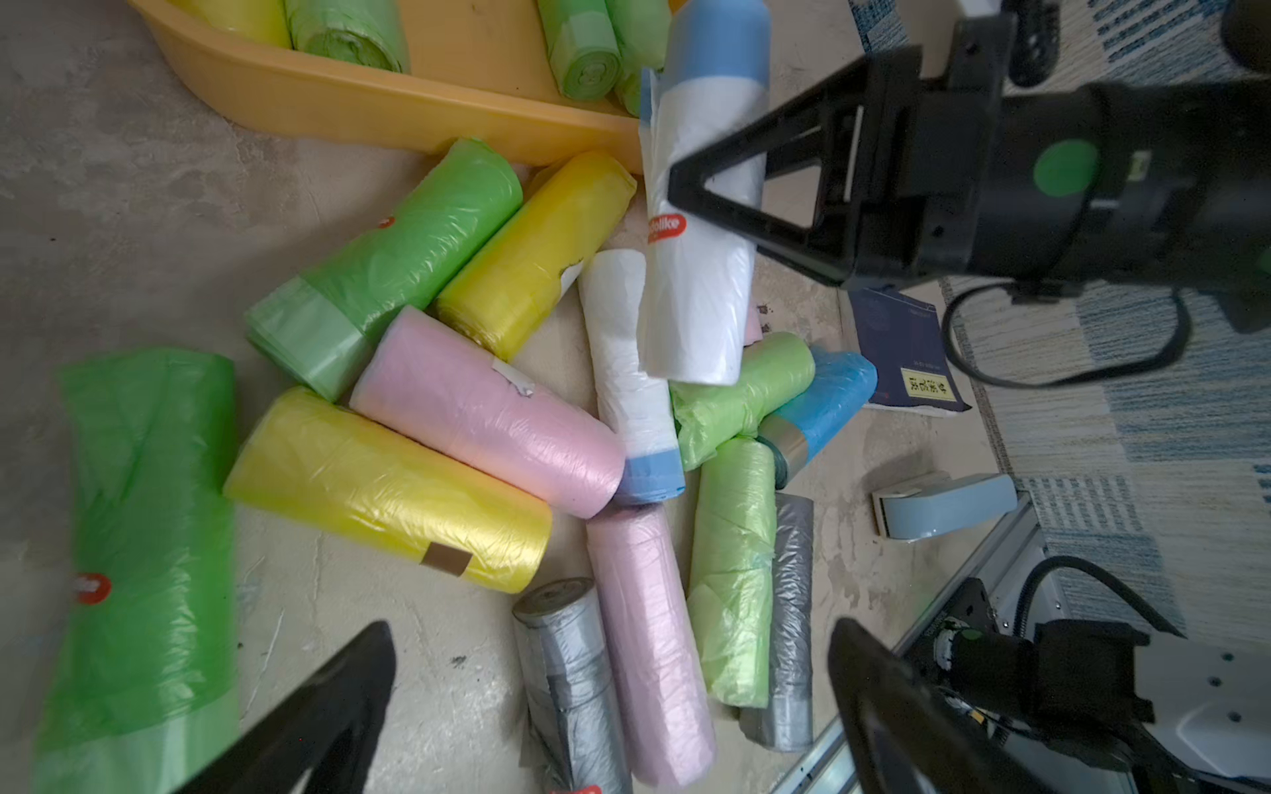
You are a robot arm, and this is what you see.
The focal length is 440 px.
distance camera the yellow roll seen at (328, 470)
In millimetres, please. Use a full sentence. The z-distance from the camera to the yellow roll seen at (328, 470) is 172 millimetres.
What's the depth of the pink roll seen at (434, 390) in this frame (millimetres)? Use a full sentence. The depth of the pink roll seen at (434, 390) is 196 millimetres.
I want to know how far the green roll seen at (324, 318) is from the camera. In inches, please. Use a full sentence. The range from the camera to the green roll seen at (324, 318) is 7.3 inches.
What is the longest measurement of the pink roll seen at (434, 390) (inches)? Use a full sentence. The length of the pink roll seen at (434, 390) is about 5.0 inches.
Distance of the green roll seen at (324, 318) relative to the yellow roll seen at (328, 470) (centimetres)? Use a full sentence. From the yellow roll seen at (328, 470) to the green roll seen at (324, 318) it is 6.0 centimetres.
